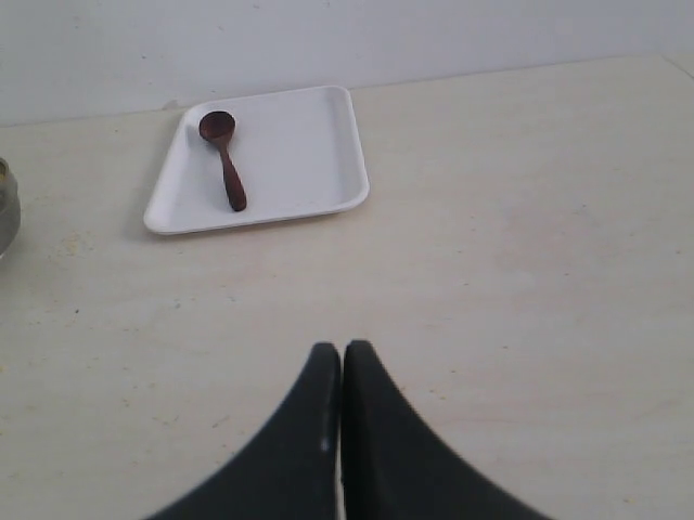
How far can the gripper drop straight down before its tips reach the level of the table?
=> 16.4 centimetres.
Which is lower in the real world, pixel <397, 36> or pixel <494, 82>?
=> Pixel <494, 82>.
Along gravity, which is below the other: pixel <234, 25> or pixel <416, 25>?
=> Pixel <416, 25>.
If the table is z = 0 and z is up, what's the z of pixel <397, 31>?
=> 6.3 centimetres.
